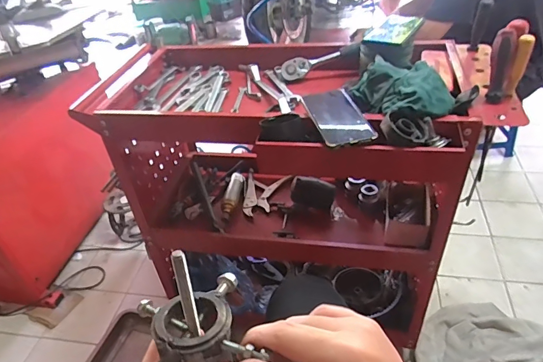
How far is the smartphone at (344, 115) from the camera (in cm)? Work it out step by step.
Opposite edges: (301, 97), (377, 138)
Physical span across the view ≈ 13.6 cm
Span in pixels = √((377 - 301)² + (138 - 97)²) = 86 px
Focal length ≈ 400 px
Depth = focal length × physical span / span in pixels = 400 × 13.6 / 86 = 63.3 cm
